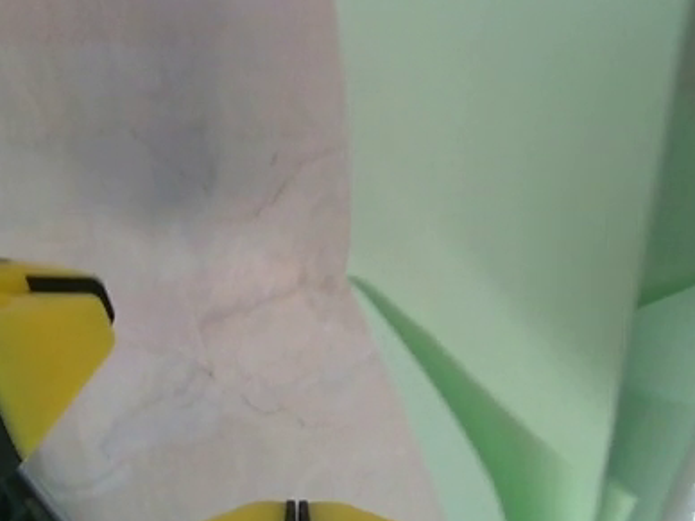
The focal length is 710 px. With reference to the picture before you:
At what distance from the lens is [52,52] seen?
1.015 feet

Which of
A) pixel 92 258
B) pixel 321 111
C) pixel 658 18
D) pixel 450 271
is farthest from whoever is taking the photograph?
pixel 92 258

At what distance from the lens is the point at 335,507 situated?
3.34 inches

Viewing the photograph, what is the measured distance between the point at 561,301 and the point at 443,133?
0.046 metres

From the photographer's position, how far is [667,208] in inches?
5.17

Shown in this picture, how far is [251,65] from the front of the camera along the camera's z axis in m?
0.209

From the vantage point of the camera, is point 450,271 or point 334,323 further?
point 334,323

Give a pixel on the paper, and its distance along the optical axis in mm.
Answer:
[518, 144], 150 mm

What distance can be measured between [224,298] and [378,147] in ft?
0.291

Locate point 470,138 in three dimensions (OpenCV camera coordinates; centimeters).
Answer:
(2.7, -2.7, 15.9)

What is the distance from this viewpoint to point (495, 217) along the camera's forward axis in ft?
0.516

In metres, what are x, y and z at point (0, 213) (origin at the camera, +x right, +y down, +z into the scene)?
(-0.204, -0.028, 0.399)

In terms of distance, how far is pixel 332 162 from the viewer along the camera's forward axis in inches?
7.52

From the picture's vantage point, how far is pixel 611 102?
5.28 inches

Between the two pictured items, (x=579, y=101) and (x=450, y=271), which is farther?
(x=450, y=271)

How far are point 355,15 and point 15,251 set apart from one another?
0.294 m

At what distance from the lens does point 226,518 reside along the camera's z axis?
0.081m

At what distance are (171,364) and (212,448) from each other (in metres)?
0.038
